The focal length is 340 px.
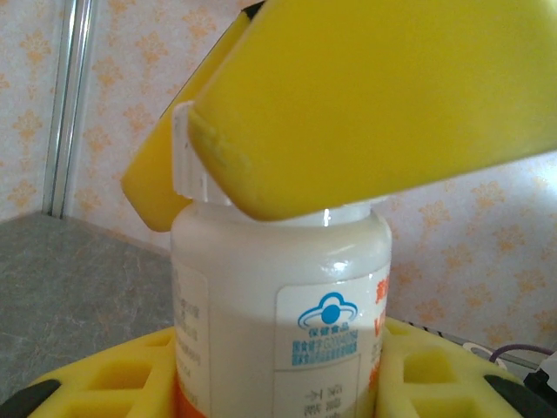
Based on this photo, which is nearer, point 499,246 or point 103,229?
point 499,246

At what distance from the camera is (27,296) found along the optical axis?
0.43 meters

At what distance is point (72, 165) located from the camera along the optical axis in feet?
2.16

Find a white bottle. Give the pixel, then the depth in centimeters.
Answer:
(278, 288), 5.3 centimeters

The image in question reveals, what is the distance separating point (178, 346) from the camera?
0.215 feet

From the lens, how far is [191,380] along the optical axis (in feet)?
0.21

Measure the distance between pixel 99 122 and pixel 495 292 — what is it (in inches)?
31.94

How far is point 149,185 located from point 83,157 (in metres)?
0.68

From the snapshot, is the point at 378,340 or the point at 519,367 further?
the point at 519,367

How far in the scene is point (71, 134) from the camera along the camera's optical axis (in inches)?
24.83

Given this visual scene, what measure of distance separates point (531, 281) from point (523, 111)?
2.511 feet

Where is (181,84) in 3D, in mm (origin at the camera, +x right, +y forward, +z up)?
(-164, 604, 221)

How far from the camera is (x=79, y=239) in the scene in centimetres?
59.5

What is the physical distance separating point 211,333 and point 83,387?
1.02 inches

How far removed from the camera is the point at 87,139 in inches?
25.48

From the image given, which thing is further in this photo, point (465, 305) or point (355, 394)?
point (465, 305)

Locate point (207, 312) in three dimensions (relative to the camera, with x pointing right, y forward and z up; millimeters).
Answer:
(-11, 57, -17)

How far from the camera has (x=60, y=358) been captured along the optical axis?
1.186 ft
